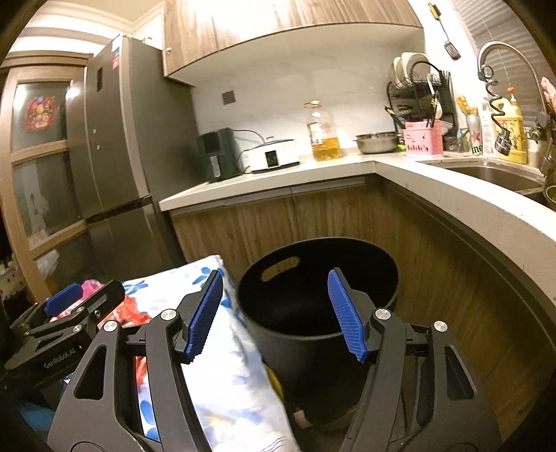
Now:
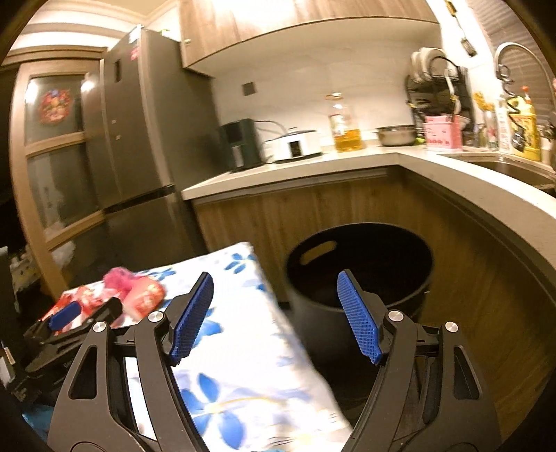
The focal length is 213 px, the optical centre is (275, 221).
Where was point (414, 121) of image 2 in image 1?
[395, 128]
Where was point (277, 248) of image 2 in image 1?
[253, 259]
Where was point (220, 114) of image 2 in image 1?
[199, 124]
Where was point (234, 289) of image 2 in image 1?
hidden
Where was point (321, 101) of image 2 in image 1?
[300, 109]
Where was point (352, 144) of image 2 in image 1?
[330, 153]
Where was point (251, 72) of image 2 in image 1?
[231, 81]
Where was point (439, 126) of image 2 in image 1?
[418, 131]
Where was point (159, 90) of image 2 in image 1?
[139, 99]
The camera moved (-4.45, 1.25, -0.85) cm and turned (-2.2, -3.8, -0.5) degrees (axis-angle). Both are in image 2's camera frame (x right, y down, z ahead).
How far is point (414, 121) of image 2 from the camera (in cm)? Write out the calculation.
Match in image 1: (395, 128)
Lens distortion: too large to triangulate
Estimated depth ≈ 102.1 cm
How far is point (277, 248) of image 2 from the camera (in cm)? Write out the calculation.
Match in image 1: (253, 259)
Lens distortion: small
Without the rotation = (253, 259) rotated by (2.2, 3.8, 0.5) degrees = (267, 250)
Shift in x = 267 - 277 = -10 px
Pixels from centre = 267 - 275 = -8 px
Depth = (focal length * move right - pixels from centre * move ahead) / shift = (213 * (-4.45) - (-8) * (-0.85)) / (-10) = (-947.85 - 6.8) / (-10) = -954.65 / (-10) = 95.5 cm
